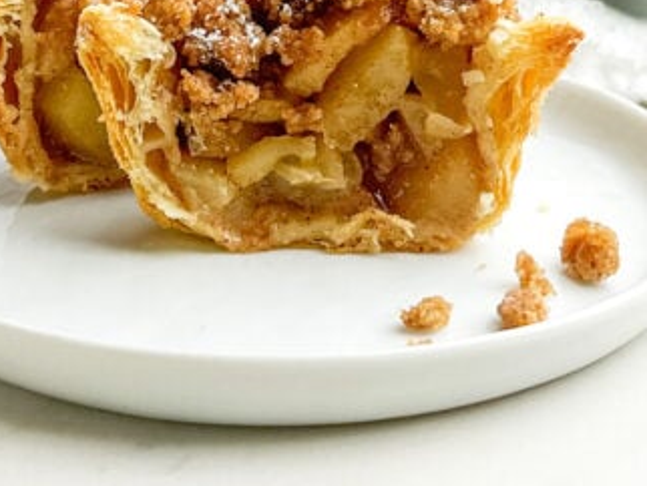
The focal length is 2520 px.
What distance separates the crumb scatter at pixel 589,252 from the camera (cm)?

36.0 cm

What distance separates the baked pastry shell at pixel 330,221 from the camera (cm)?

38.1 cm

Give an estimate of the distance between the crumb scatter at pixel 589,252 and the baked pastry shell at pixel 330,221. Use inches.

1.7 in

